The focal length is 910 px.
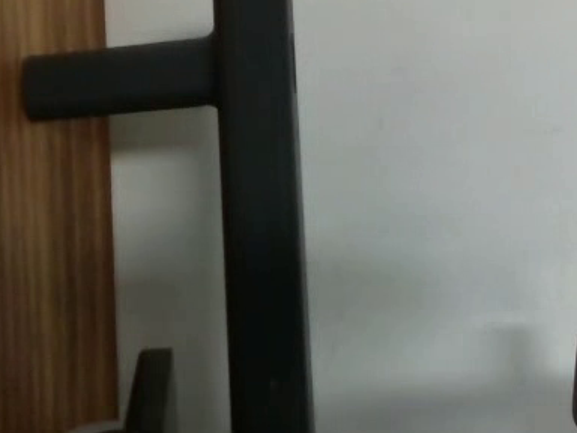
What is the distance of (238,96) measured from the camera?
0.170 meters

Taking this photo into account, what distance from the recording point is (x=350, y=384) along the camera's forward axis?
219mm

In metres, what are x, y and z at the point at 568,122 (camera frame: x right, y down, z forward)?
(0.065, -0.022, 0.220)

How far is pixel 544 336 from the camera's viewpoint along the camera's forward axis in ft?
0.706

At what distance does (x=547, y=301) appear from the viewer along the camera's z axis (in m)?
0.216

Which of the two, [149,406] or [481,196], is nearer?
[149,406]

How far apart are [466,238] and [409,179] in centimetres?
1.9

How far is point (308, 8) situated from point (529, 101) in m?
0.058

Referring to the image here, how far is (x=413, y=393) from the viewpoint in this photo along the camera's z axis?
0.217 metres

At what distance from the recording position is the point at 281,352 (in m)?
0.169

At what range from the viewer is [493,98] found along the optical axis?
22.2 centimetres

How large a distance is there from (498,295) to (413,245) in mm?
22

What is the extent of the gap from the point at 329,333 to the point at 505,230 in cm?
4.8

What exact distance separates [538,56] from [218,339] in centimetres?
10.2

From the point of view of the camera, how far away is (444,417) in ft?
0.708

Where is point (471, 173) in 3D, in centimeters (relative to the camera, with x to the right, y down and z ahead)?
(4.3, -1.0, 22.1)

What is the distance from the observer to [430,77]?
224 millimetres

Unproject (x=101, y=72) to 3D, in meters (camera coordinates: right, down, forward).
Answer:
(-0.035, -0.027, 0.170)

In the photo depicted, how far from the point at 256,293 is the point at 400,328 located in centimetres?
6.1

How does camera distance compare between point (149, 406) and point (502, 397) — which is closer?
point (149, 406)
